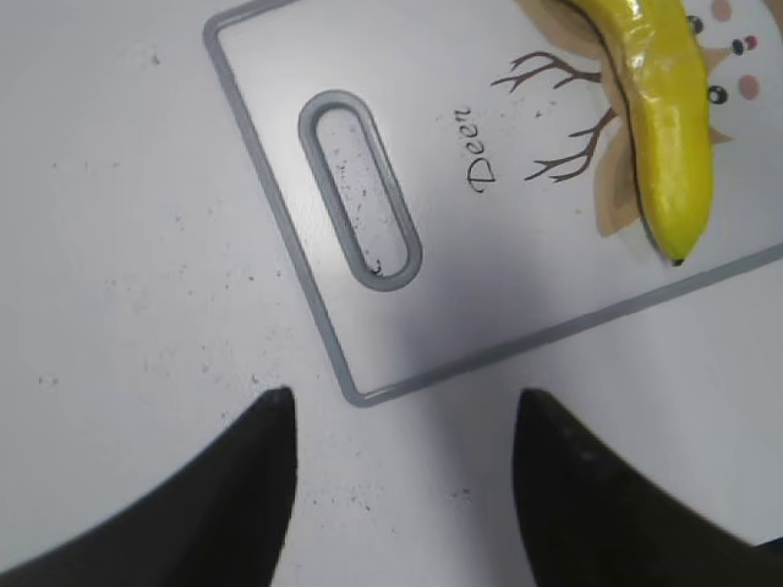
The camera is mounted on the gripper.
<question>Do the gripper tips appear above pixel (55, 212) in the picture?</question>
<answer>No.</answer>
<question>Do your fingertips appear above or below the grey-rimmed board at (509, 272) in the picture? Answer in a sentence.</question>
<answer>The fingertips appear below the grey-rimmed board at (509, 272) in the picture.</answer>
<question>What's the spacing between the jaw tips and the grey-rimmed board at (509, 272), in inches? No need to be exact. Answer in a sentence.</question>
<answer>It's 8 inches.</answer>
